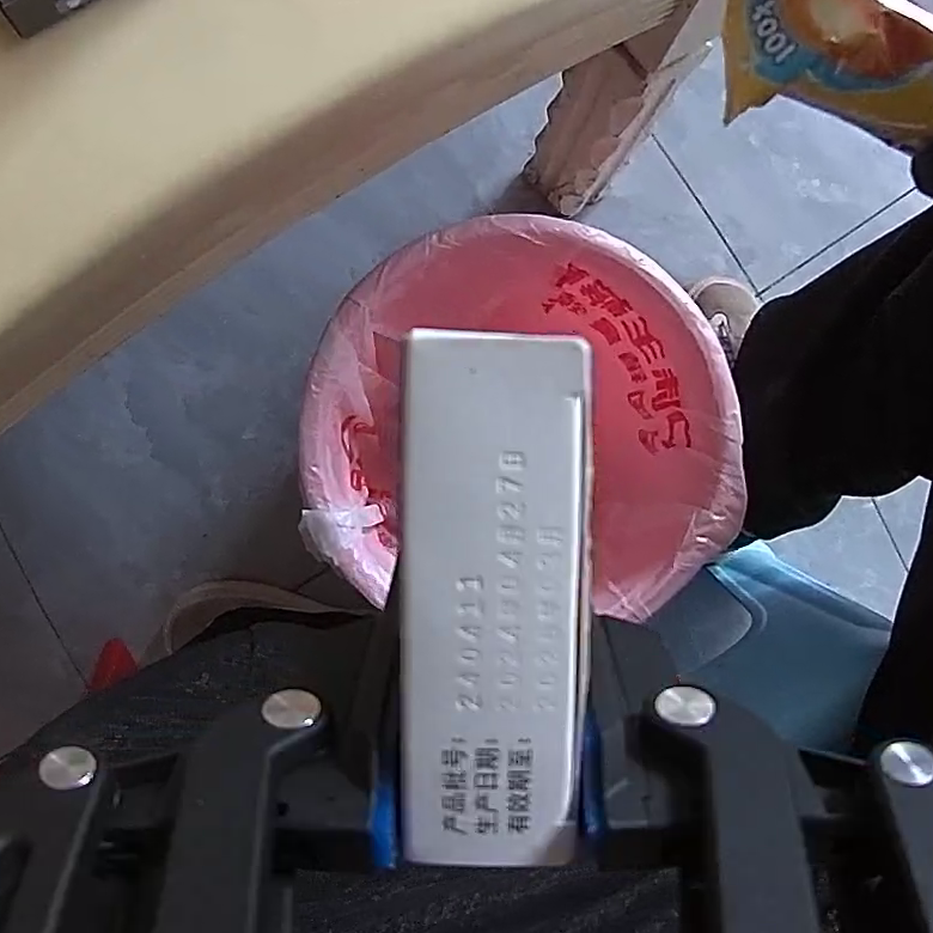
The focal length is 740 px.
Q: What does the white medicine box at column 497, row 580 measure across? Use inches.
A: 0.8 in
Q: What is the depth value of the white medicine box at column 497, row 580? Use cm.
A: 7.3 cm
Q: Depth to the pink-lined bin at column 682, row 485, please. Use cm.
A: 45.9 cm
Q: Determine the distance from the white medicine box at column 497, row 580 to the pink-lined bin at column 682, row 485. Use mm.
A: 406 mm
